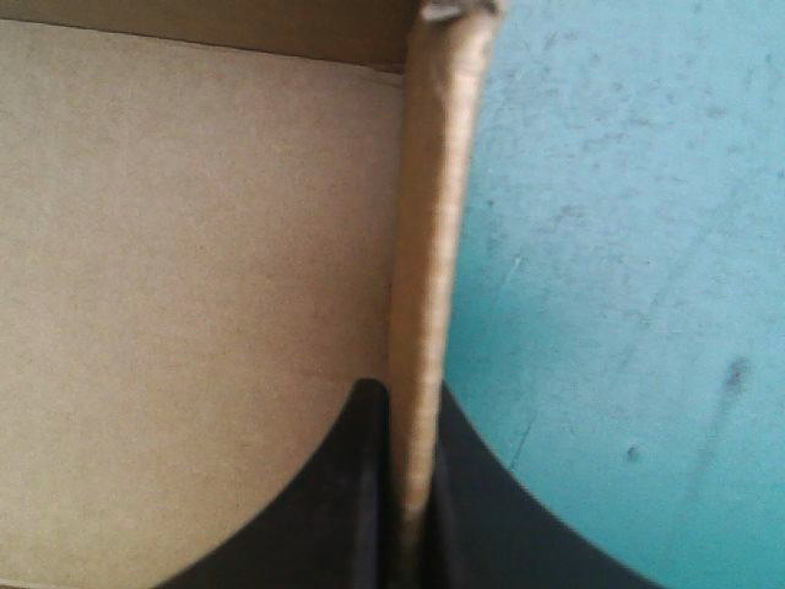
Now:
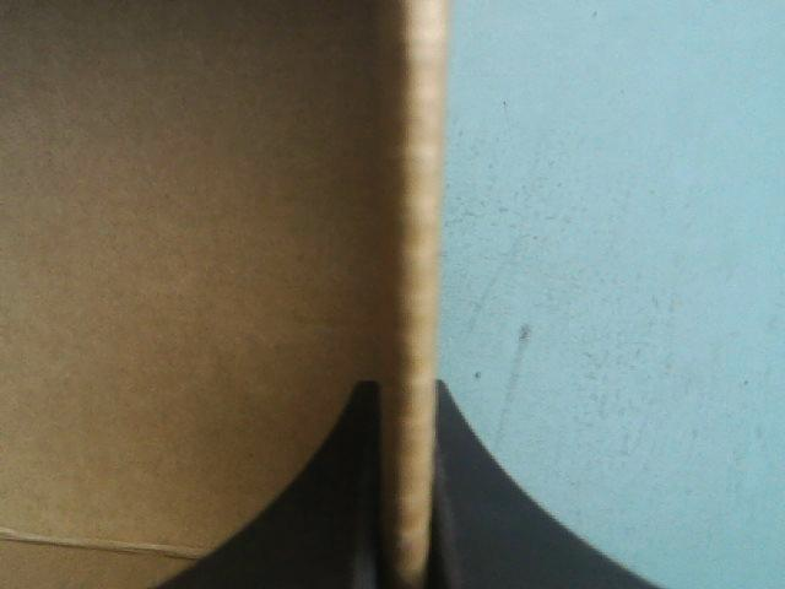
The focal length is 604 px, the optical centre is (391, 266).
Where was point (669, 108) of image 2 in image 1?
out of view
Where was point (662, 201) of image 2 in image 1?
out of view
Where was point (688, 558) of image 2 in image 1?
out of view
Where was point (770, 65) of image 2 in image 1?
out of view
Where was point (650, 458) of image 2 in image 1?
out of view
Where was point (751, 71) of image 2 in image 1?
out of view
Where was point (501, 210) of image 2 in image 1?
[717, 78]
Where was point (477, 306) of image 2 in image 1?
[637, 304]
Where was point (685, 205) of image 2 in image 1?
out of view
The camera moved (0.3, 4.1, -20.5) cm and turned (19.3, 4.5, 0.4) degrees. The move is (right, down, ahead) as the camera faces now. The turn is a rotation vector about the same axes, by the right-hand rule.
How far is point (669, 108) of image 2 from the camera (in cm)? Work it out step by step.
Match in image 1: out of view, so can't triangulate
Depth ≈ 38.8 cm
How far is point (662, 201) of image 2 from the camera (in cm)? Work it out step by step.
Match in image 1: out of view, so can't triangulate
Depth ≈ 37.8 cm
